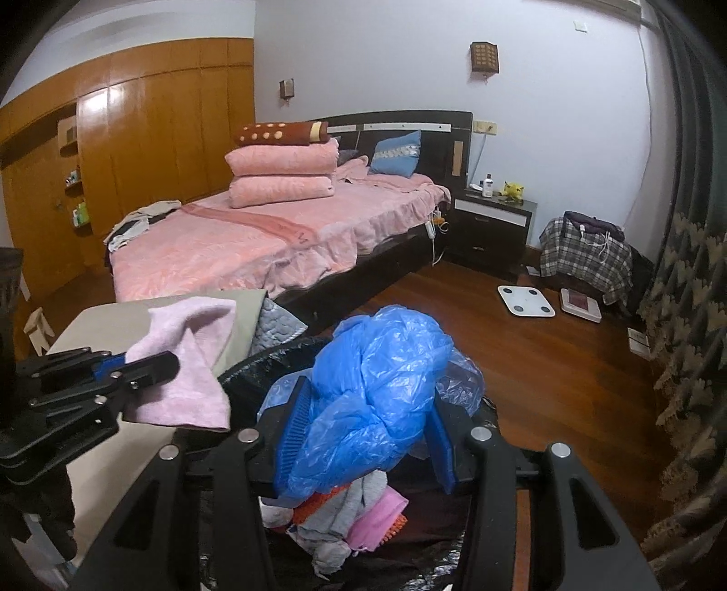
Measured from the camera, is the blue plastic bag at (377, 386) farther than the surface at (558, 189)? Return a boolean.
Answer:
false
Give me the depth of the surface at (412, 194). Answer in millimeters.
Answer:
1518
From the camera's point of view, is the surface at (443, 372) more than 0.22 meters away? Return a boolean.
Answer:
false
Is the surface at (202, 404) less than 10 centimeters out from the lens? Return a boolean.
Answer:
false
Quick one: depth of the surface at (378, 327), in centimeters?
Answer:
11.3
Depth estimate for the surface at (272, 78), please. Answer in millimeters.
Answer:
2387
